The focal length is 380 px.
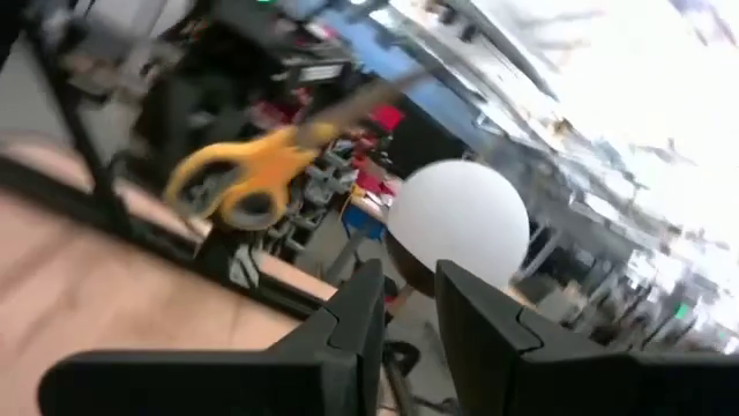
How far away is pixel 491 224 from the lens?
46.7 centimetres

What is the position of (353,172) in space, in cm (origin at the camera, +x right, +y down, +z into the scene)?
(-10.3, -22.5, 227.3)

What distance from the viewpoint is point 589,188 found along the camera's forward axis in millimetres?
4500

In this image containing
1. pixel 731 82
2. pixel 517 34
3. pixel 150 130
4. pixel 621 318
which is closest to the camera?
pixel 150 130

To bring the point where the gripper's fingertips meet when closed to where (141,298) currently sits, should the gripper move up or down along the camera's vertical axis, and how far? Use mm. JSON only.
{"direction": "down", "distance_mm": 100}

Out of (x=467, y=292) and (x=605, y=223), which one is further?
(x=605, y=223)

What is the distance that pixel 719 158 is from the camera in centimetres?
376.8

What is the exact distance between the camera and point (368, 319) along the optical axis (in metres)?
0.07

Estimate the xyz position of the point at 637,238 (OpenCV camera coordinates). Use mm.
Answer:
(3156, 340, 4356)

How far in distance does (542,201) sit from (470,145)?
1.15m

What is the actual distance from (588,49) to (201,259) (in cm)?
426.3

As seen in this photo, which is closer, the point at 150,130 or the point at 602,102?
the point at 150,130

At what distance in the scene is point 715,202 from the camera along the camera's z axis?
13.174ft

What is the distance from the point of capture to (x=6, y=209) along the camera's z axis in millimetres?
480

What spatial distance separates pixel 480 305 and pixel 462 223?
0.40 m

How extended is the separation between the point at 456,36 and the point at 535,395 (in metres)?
4.96

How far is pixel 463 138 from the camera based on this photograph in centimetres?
475.4

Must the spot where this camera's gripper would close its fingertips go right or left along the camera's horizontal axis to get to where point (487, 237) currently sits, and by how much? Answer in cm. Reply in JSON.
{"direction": "right", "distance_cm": 13.6}

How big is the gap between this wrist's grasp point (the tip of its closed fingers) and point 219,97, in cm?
22.9

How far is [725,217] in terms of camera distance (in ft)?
13.13

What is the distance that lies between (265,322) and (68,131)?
0.39 metres

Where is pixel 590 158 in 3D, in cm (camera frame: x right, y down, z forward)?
(264.4, -61.2, 444.7)

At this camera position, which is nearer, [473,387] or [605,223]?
[473,387]

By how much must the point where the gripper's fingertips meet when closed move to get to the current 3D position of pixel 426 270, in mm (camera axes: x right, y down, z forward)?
(60, 59, 361)

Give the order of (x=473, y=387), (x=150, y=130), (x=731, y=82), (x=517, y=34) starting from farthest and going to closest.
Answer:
(x=517, y=34) > (x=731, y=82) > (x=150, y=130) > (x=473, y=387)

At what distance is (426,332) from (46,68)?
324.9 centimetres

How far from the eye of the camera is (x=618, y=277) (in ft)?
14.53
